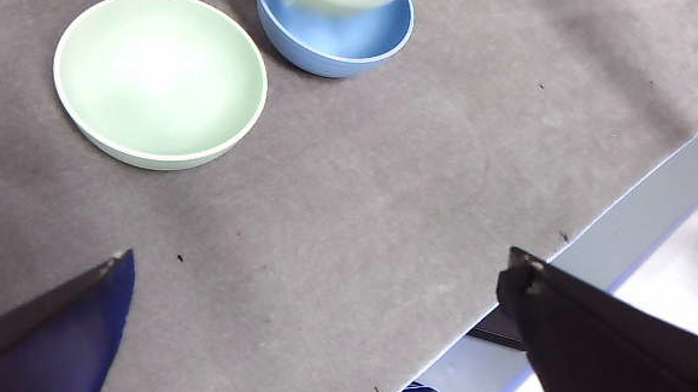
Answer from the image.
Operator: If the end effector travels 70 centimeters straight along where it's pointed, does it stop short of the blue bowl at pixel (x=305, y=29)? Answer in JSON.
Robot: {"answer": false}
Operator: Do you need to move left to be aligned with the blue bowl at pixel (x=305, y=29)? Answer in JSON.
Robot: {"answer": true}
